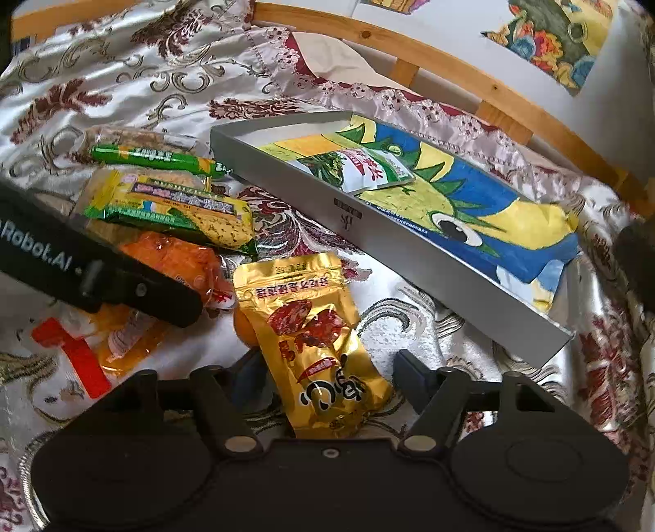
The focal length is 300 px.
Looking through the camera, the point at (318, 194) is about 0.215 meters away.
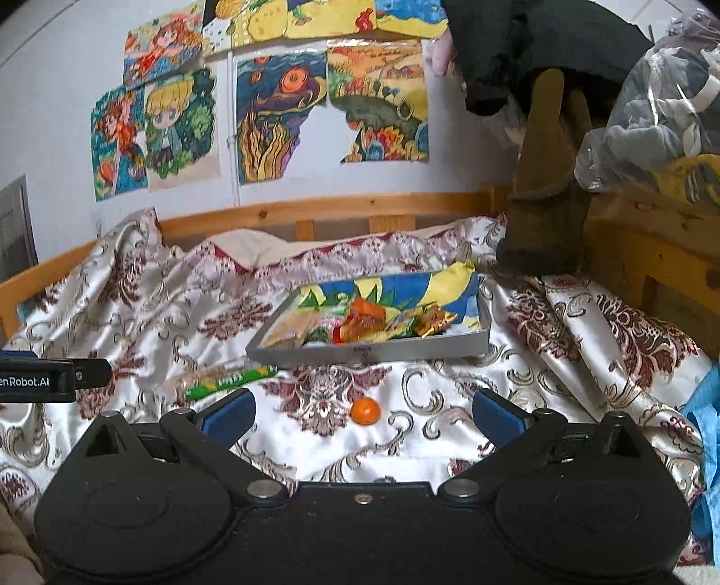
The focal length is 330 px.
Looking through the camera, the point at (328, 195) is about 0.837 meters away.
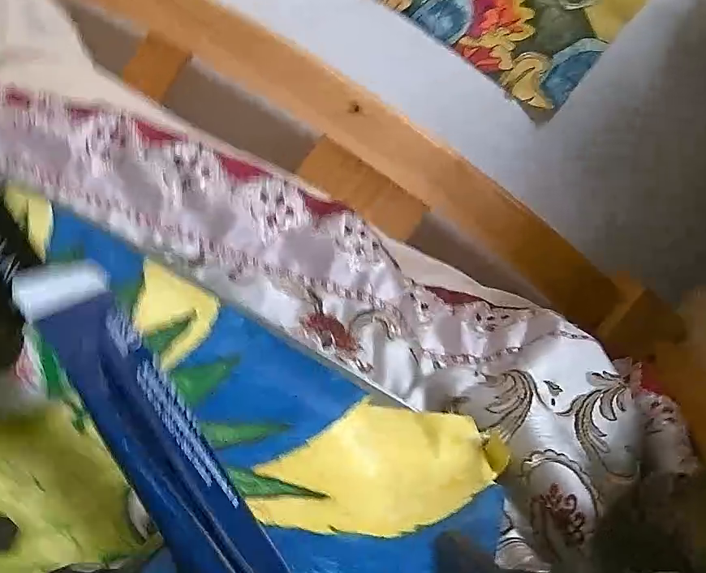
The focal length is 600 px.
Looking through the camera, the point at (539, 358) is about 0.404 meters away.
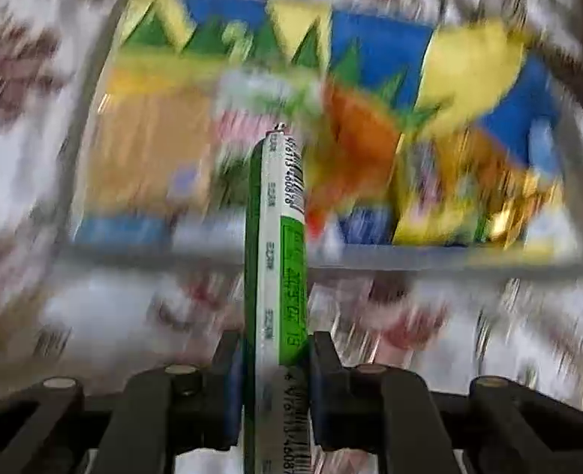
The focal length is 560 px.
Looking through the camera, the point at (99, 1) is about 0.433 meters away.
